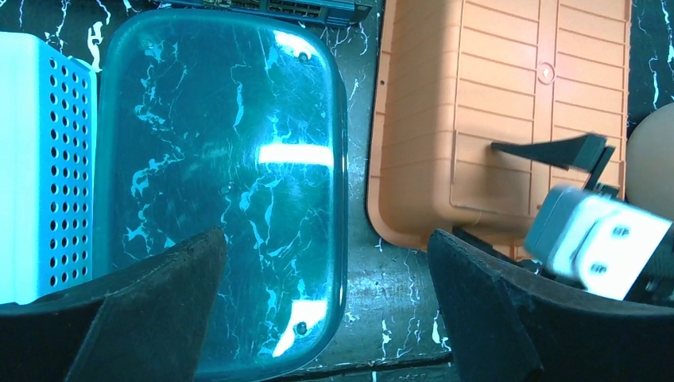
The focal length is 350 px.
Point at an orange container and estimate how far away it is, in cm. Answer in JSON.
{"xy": [504, 71], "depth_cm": 33.0}
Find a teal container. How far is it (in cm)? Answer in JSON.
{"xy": [221, 149], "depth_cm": 36.7}
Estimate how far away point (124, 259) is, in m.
0.340
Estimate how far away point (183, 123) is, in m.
0.360
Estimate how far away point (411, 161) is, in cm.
35.3
